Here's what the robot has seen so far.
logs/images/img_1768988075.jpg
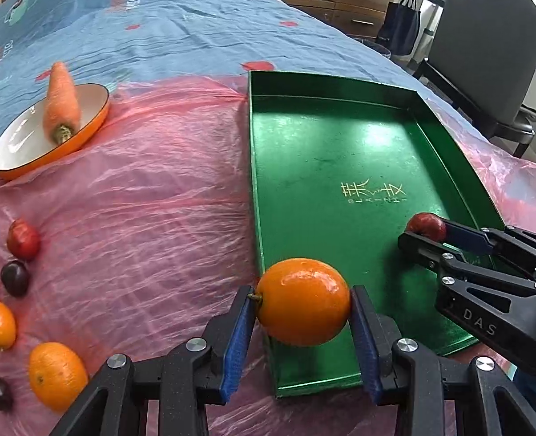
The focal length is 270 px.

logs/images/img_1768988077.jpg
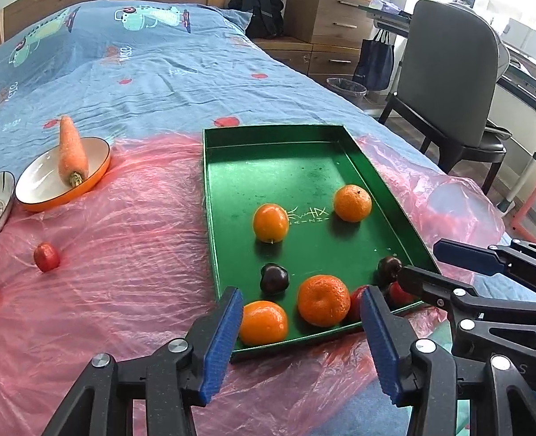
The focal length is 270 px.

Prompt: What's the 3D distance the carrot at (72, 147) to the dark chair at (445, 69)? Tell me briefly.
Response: 0.989 m or so.

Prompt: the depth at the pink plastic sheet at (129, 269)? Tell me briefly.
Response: 0.238 m, roughly.

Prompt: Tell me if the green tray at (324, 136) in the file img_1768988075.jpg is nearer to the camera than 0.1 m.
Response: No

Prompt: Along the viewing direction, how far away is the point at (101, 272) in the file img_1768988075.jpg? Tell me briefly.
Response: The camera is 0.156 m from the point at (101, 272) in the file img_1768988075.jpg.

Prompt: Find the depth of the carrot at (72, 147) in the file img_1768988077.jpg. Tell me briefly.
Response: Maybe 0.318 m.

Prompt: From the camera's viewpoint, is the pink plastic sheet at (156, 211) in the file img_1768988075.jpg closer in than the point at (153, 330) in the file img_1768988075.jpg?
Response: No

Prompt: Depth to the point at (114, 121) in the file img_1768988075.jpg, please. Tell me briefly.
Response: Somewhere near 0.240 m.

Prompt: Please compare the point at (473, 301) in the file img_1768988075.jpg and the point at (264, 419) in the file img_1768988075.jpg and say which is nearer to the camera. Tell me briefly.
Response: The point at (473, 301) in the file img_1768988075.jpg is nearer.

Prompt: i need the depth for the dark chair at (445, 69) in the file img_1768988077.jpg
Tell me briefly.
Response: Looks like 0.650 m.

